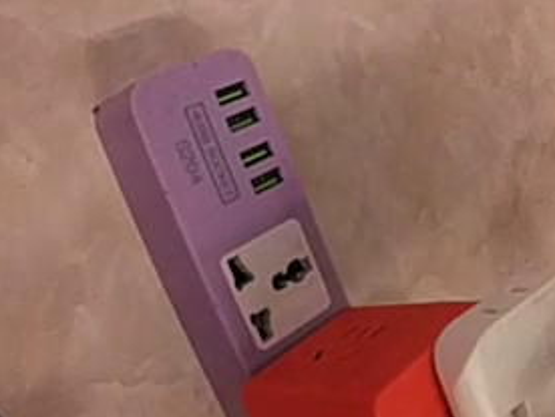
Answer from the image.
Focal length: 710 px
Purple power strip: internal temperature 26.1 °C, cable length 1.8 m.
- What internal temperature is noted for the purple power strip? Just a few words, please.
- 26.1 °C
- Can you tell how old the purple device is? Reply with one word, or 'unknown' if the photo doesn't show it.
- Unknown
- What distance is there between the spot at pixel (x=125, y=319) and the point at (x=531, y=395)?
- 13.3 centimeters
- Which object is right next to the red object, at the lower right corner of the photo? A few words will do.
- A white object
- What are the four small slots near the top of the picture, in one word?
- Ports
